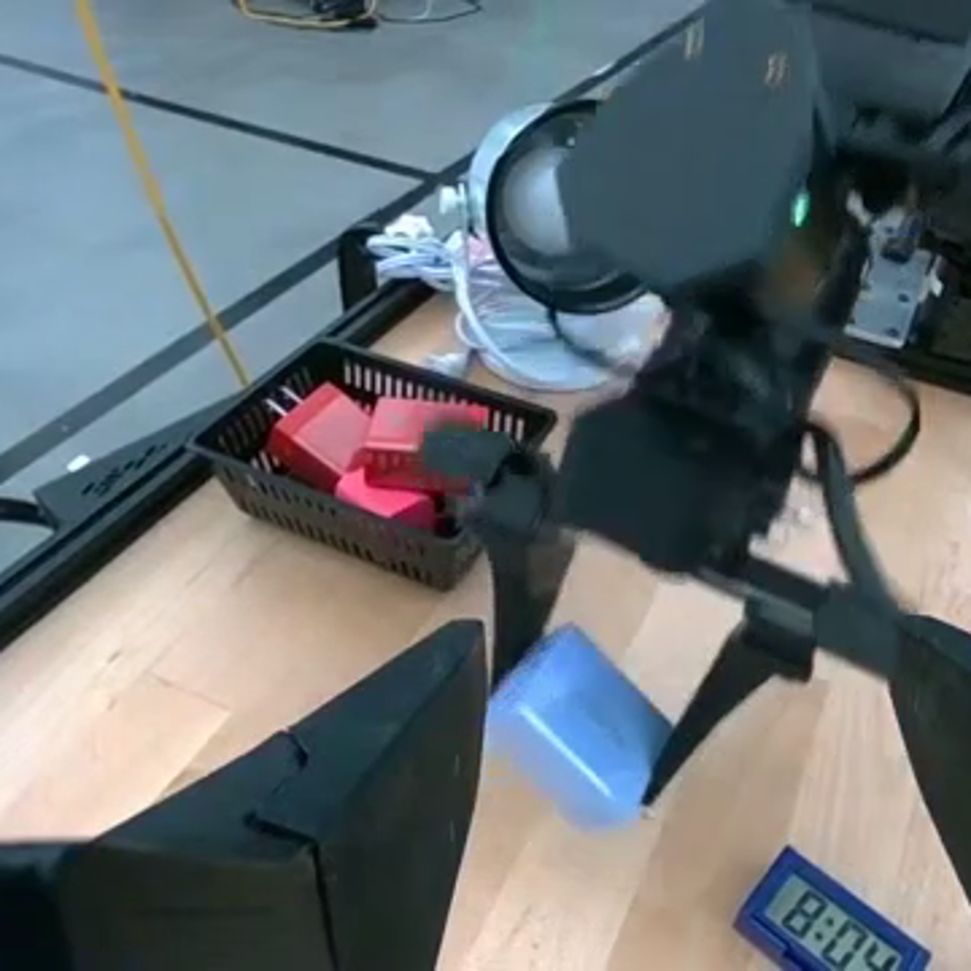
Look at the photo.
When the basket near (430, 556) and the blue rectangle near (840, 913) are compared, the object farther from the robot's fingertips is the basket.
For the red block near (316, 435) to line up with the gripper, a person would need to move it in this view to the right.
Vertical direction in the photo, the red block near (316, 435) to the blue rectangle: down.
